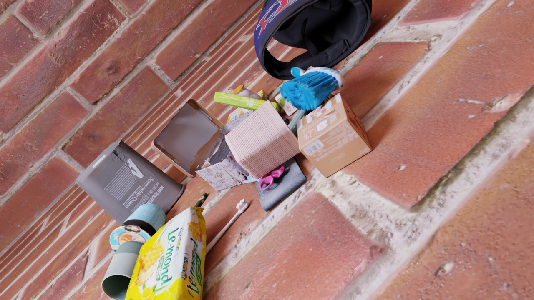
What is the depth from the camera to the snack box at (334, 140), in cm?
64.9
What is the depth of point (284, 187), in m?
0.722
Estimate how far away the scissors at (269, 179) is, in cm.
76.2
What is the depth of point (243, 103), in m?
0.943
